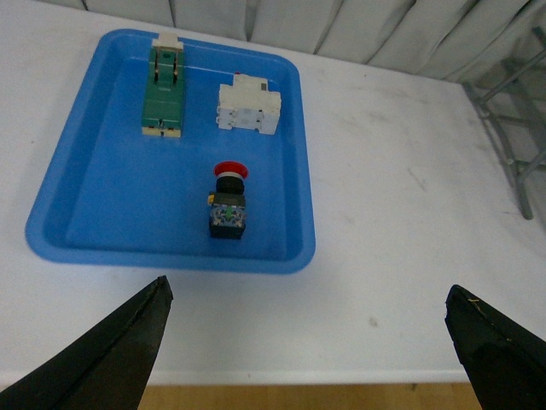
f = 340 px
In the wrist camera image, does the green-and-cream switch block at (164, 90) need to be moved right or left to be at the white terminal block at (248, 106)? Right
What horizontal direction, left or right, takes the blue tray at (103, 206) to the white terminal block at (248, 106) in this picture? Right
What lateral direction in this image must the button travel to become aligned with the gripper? Right
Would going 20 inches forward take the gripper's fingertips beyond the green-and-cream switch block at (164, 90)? Yep
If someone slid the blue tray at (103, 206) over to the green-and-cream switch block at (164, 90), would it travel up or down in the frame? Up
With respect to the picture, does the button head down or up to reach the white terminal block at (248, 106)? Up
